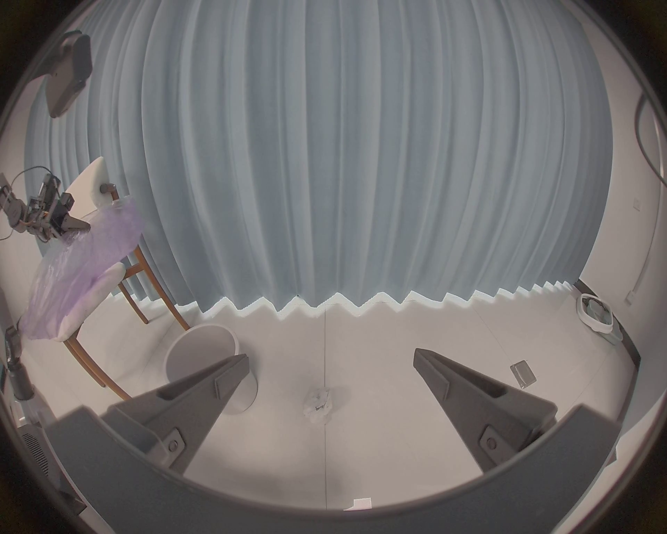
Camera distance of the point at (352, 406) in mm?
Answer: 475 mm.
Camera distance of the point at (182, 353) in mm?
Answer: 405 mm.
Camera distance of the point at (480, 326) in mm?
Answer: 656 mm.
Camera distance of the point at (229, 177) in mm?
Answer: 539 mm.
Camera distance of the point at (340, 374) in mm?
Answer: 573 mm.
